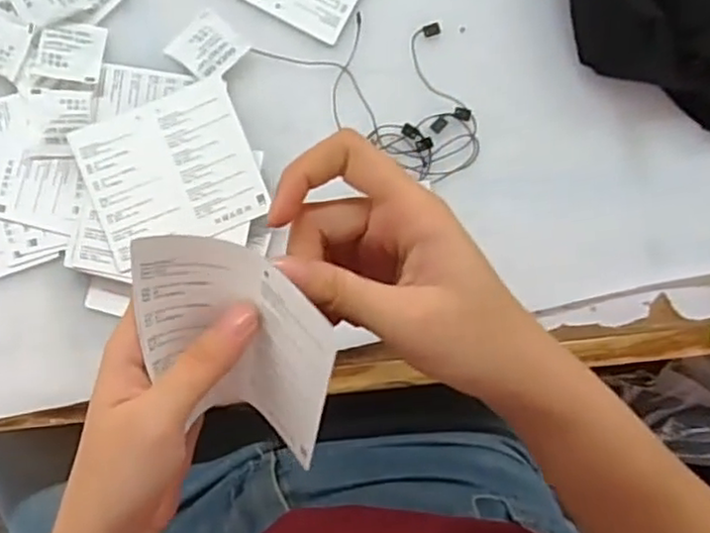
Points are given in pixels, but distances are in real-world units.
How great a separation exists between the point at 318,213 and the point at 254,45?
0.657 feet

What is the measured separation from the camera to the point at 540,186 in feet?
1.46

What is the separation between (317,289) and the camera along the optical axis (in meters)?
0.26

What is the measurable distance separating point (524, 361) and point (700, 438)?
1.239ft

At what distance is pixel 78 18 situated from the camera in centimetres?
41.1

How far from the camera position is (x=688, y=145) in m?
0.46

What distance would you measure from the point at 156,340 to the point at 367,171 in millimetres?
108

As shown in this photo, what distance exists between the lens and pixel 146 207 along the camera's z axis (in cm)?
39.5

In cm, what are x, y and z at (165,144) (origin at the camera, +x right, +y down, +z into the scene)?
(-11.7, -7.4, 40.0)

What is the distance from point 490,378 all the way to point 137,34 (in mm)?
310

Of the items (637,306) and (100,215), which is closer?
(100,215)

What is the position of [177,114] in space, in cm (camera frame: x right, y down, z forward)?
(-11.0, -9.2, 40.2)

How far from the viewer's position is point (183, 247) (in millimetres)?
258

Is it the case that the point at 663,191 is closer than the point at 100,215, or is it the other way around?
the point at 100,215

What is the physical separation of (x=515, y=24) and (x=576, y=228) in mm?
136

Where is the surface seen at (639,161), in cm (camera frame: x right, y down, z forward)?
(17.2, -6.4, 45.4)

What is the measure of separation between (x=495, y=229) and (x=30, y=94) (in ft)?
0.99

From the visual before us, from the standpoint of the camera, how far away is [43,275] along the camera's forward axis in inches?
15.51

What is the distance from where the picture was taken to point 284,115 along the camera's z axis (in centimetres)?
42.6

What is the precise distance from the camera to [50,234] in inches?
15.63
